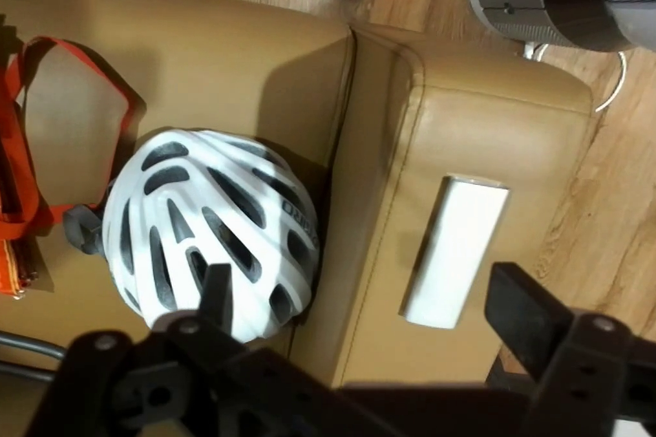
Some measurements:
If this photo were flipped vertically, which side of the white helmet would the slim whitish bar appear on, right or left? right
To drag the slim whitish bar away from the centre of the photo, which way should it be pulled, right or left? right
A robot must accept the correct claim about distance to the camera. Which does it accept: the slim whitish bar is nearer or the white helmet is nearer? the slim whitish bar is nearer
